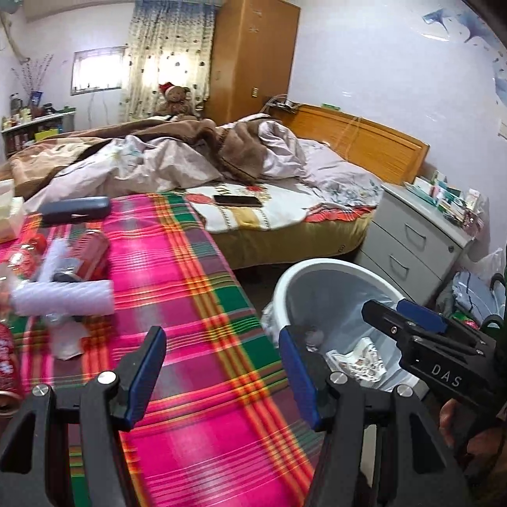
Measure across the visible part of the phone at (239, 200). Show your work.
Actual span ~ 15.9 cm
Edge pixels: (214, 199), (261, 202)
Span in the image = sqrt((261 - 214)**2 + (202 - 199)**2) = 47 px
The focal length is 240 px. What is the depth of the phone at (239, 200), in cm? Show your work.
Depth = focal length * actual span / span in the image = 240 * 15.9 / 47 = 81.2 cm
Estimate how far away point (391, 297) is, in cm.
31.8
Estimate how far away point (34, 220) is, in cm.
36.1
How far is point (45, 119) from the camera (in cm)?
144.1
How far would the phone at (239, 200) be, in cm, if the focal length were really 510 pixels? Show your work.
Depth = focal length * actual span / span in the image = 510 * 15.9 / 47 = 172.5 cm
